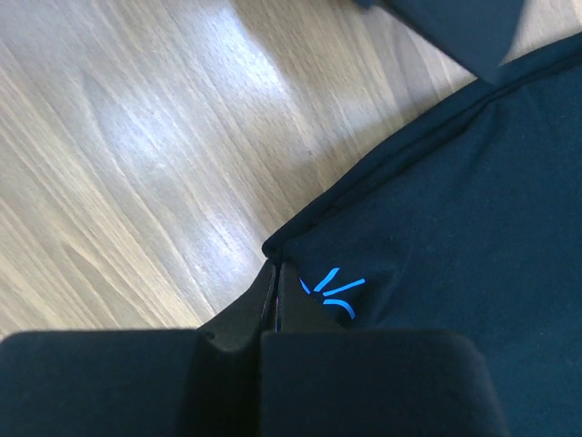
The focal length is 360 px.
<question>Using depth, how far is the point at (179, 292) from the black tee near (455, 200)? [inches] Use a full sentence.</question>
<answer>As the crow flies, the point at (179, 292) to the black tee near (455, 200) is 7 in.</answer>
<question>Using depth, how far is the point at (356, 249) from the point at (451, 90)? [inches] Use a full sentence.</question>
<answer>As the crow flies, the point at (356, 249) to the point at (451, 90) is 4 in.</answer>
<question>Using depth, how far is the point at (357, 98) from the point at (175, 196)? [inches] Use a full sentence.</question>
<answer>As the crow flies, the point at (357, 98) to the point at (175, 196) is 4 in.</answer>
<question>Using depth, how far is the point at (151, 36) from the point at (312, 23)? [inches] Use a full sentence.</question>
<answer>As the crow flies, the point at (151, 36) to the point at (312, 23) is 3 in.</answer>
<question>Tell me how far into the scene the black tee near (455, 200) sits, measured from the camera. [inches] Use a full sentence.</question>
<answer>The black tee near (455, 200) lies at roughly 8 in from the camera.</answer>
